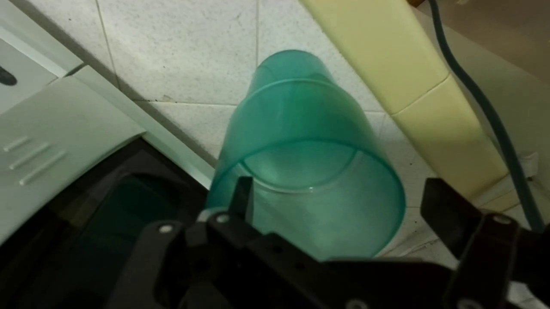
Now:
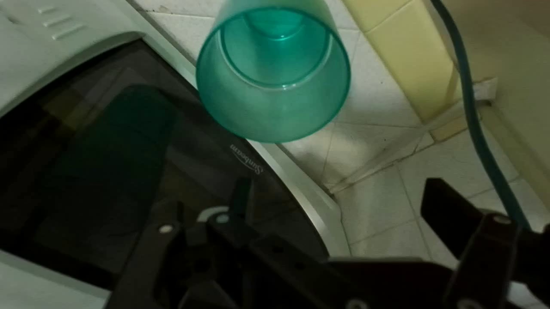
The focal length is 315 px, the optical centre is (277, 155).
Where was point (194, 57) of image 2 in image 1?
[200, 146]
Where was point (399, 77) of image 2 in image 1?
[431, 158]
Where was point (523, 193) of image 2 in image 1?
out of view
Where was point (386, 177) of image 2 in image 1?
hidden
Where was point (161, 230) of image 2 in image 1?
on the gripper
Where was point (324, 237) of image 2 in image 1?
out of view
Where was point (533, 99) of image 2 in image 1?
out of view
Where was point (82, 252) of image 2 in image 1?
out of view
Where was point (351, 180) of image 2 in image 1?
hidden
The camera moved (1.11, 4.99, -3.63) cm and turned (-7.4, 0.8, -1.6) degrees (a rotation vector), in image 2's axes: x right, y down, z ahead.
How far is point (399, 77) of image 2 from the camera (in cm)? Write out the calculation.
In image 1: (431, 158)
Lens distortion: small
Without the rotation = (431, 158) rotated by (7.4, -0.8, 1.6) degrees = (427, 122)
Disparity in y = 122 − 77 = 45 px
Pixels from centre = 122 − 155 = -33 px
Depth = (focal length × move down − pixels from centre × move ahead) / disparity = (315 × 4.99 − (-33) × (-3.63)) / 45 = (1571.85 − 119.79) / 45 = 1452.06 / 45 = 32.3 cm
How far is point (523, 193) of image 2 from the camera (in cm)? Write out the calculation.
In image 1: out of view, so can't triangulate
Estimated depth ≈ 29.9 cm
